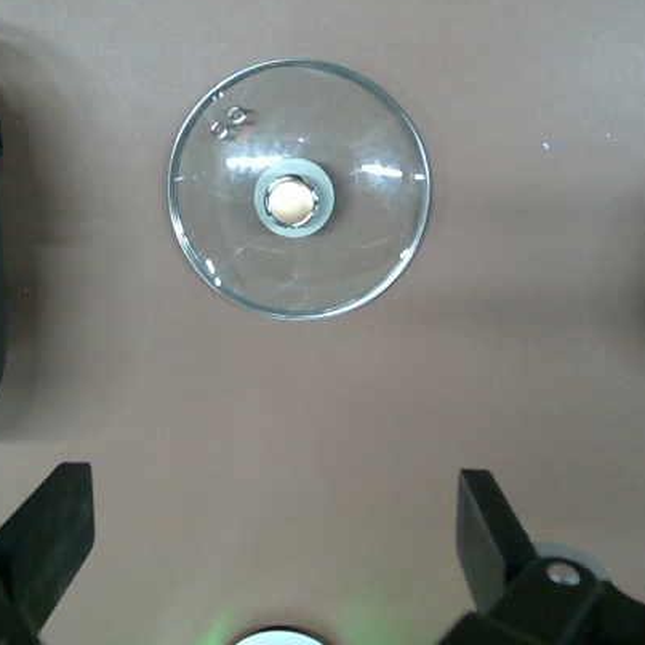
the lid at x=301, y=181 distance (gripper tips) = 38.3 cm
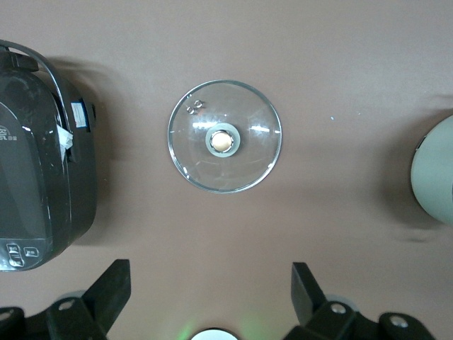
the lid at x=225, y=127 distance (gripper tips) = 40.5 cm
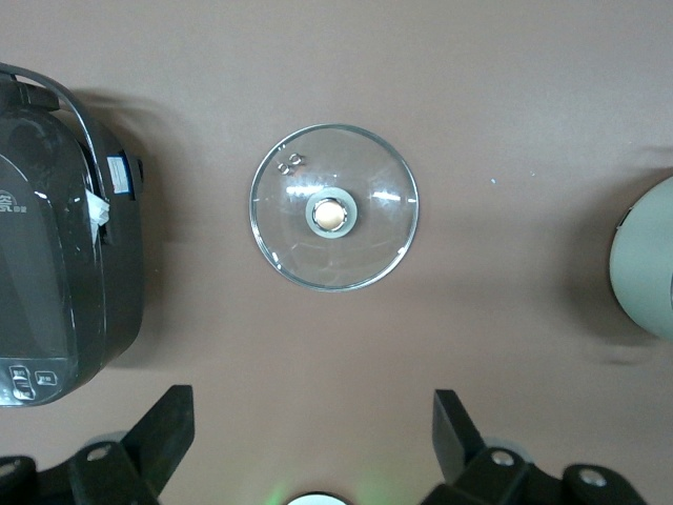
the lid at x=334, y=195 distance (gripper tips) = 40.6 cm
